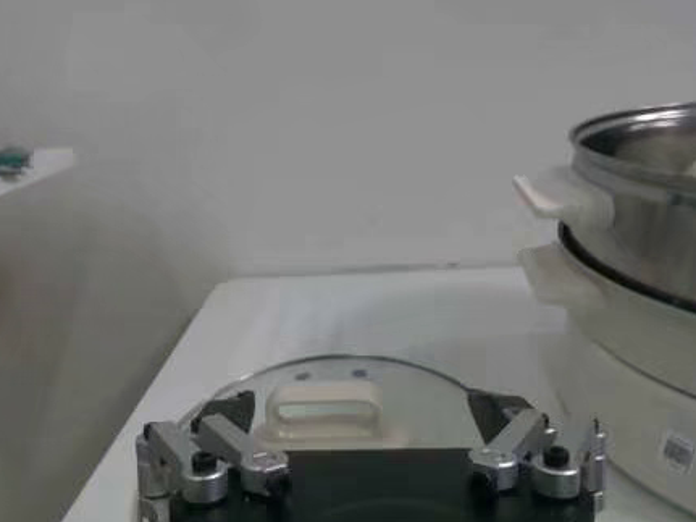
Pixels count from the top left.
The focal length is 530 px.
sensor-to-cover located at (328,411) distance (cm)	39.0
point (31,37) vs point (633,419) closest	point (633,419)
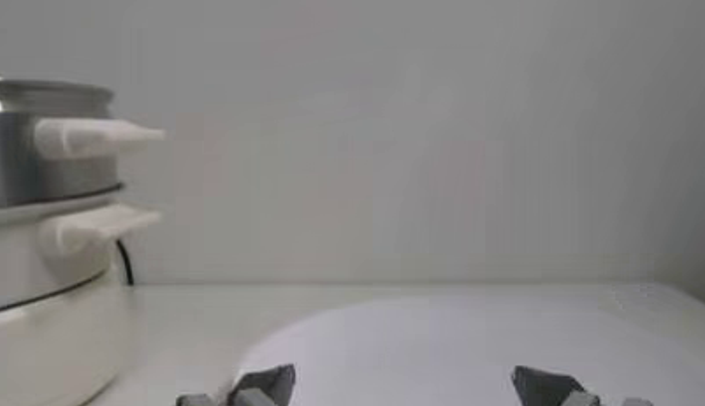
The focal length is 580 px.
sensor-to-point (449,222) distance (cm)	70.3
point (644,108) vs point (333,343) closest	point (333,343)
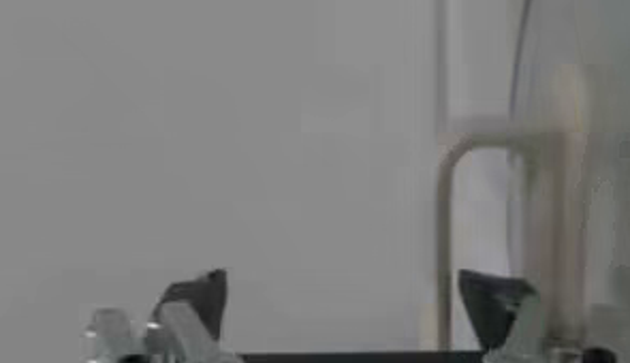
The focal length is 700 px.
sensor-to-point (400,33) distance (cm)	55.0
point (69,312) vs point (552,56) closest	point (552,56)
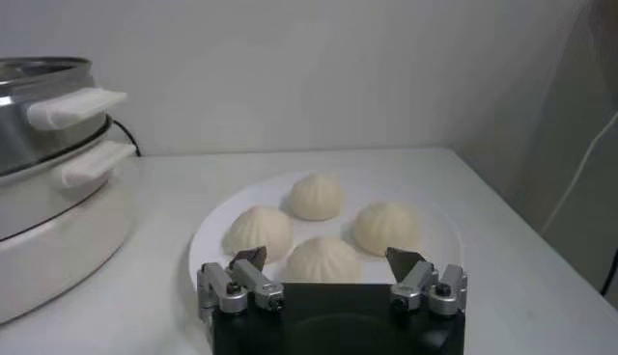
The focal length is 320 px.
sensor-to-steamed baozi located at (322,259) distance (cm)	31.8
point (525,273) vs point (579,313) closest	point (579,313)
